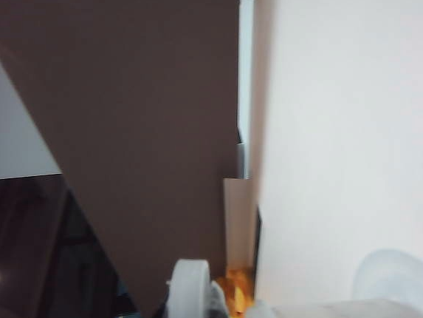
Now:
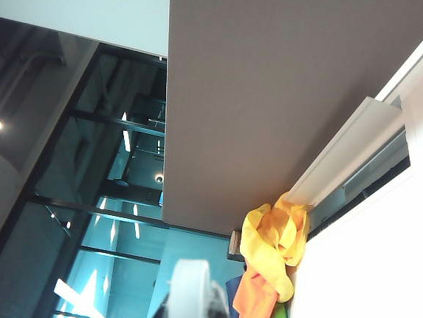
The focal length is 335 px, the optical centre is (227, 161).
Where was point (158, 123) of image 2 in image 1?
hidden
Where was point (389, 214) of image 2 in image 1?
[267, 261]
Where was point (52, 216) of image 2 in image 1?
out of view
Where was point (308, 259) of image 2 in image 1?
hidden
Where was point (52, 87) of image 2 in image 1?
[38, 225]
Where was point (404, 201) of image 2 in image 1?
[267, 248]
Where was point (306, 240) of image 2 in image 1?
[253, 299]
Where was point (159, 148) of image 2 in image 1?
hidden
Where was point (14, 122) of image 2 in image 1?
[8, 270]
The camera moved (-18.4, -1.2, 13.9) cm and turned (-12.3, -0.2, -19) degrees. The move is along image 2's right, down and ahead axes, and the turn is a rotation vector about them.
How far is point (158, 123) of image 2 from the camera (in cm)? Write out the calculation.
Match in image 1: hidden, so can't triangulate
Depth ≈ 517.3 cm
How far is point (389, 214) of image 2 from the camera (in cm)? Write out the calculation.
Match in image 1: (267, 261)
Lens distortion: small
With the camera's turn undone = (267, 261) rotated by (12.3, 0.2, 19) degrees = (245, 195)
Shift in x = 245 - 389 = -144 px
Pixels from centre = 245 - 227 = 18 px
Depth = (focal length * move right - pixels from centre * move ahead) / shift = (335 * (-18.4) - 18 * 13.9) / (-144) = (-6164 - 250.2) / (-144) = -6414.2 / (-144) = 44.5 cm
